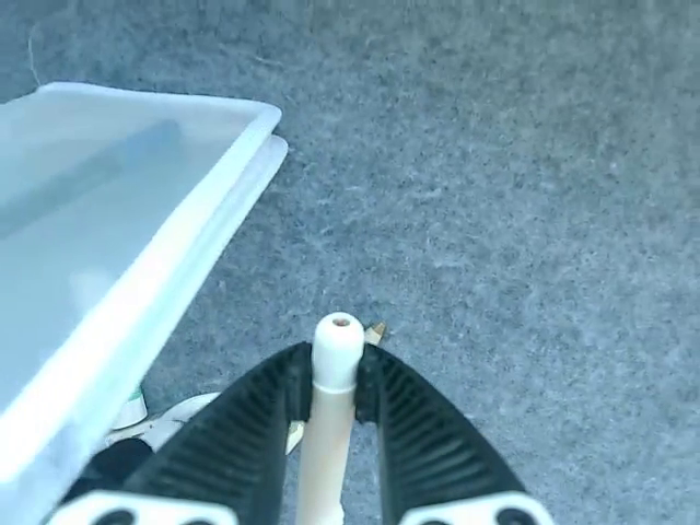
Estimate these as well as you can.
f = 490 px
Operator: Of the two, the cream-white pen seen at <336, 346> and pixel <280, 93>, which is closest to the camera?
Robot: cream-white pen seen at <336, 346>
